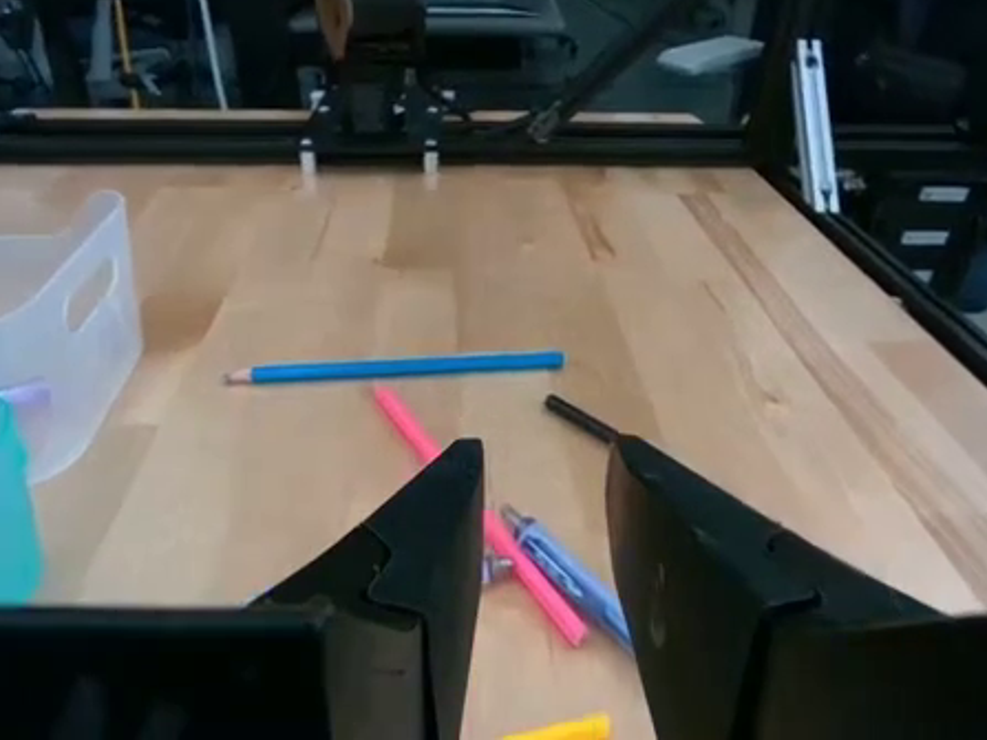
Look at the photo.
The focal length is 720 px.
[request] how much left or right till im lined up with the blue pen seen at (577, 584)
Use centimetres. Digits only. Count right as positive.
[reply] 2.2
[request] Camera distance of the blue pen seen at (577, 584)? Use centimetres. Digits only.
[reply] 25.1
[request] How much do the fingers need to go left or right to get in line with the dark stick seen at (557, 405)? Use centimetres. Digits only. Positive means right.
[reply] 2.4
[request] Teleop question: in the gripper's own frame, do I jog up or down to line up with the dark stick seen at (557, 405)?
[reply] down
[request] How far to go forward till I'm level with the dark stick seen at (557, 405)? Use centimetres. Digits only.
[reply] 21.6
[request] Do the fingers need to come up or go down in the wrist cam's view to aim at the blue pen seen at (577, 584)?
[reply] down
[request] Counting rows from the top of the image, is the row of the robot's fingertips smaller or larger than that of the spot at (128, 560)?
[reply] smaller
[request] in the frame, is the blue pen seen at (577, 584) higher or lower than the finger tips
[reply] lower
